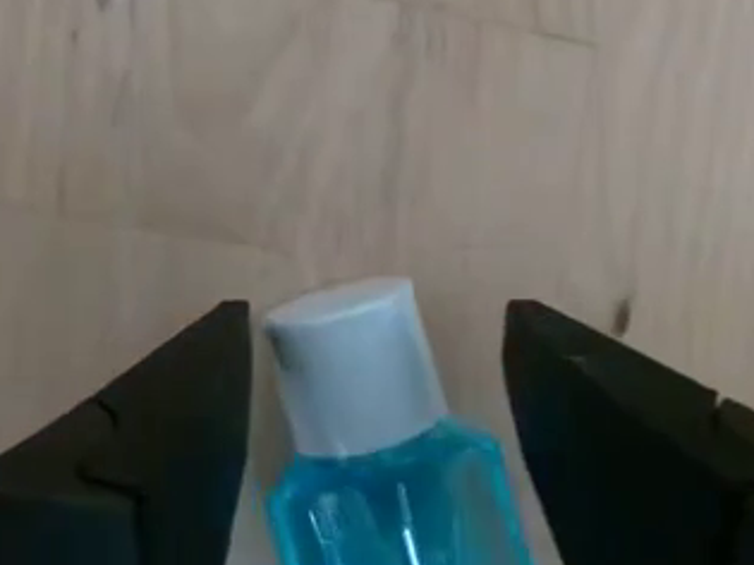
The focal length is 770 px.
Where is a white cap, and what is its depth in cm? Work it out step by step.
Location: (369, 446)
Opposite edges: (281, 388), (430, 350)
Size in the image = √((430 - 281)² + (388 - 350)²) = 154 px
True size ≈ 2.2 cm
Depth = focal length × true size / size in the image = 770 × 2.2 / 154 = 11.0 cm
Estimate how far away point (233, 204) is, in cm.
12.1
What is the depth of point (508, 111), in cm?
13.0
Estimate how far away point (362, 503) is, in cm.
10.7
